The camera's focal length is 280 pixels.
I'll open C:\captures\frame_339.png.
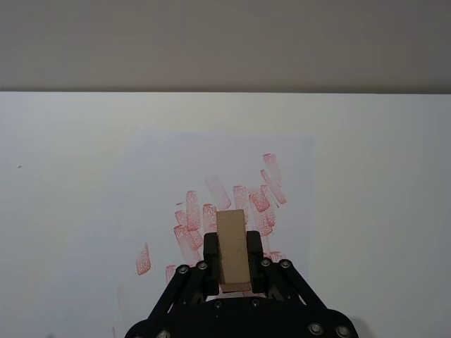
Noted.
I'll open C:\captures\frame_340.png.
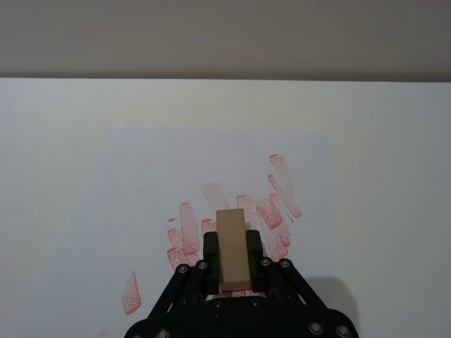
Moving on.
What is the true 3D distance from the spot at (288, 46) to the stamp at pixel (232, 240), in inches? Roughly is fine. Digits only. 8
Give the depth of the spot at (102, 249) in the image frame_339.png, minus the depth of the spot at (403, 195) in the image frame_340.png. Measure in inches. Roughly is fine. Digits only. 2
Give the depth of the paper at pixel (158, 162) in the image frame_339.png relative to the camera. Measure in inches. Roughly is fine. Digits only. 12
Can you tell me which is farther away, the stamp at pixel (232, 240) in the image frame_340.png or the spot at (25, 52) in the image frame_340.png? spot at (25, 52) in the image frame_340.png
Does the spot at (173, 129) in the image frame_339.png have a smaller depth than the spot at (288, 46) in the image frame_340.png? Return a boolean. false
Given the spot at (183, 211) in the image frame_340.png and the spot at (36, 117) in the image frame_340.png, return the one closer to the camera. spot at (183, 211) in the image frame_340.png
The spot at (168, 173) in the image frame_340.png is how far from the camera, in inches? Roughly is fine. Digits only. 9
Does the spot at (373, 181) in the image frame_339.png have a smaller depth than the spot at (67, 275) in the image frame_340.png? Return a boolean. false
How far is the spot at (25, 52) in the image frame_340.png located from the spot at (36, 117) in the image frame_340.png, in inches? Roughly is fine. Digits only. 3
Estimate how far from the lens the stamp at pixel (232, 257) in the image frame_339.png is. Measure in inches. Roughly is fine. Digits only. 6
